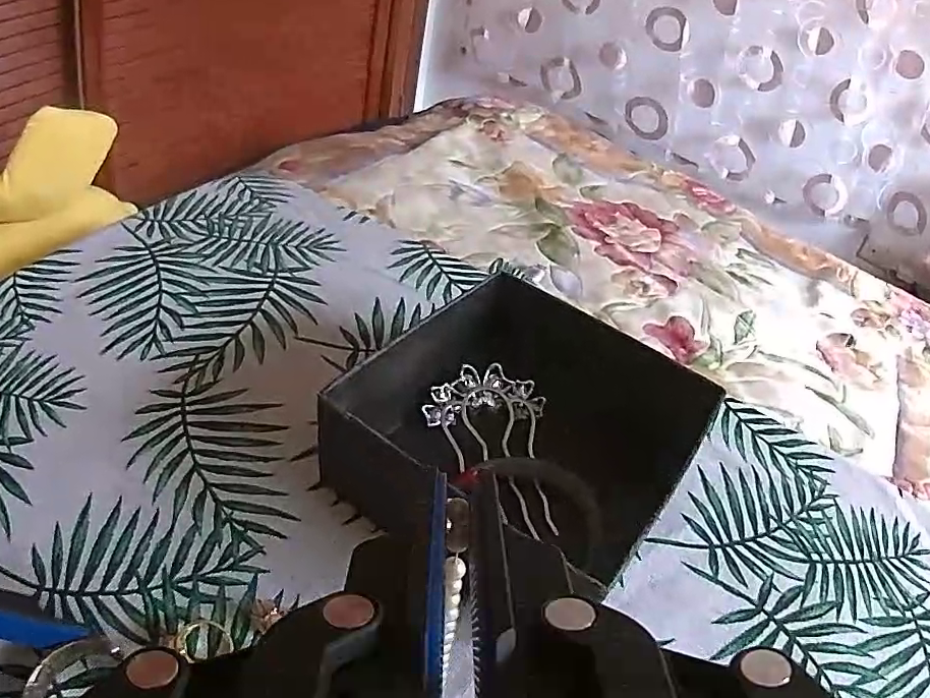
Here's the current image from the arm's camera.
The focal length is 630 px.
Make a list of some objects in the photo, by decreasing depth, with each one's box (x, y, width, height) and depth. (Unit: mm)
1. silver hair comb: [422, 362, 138, 176]; 302 mm
2. black open box: [318, 274, 405, 313]; 292 mm

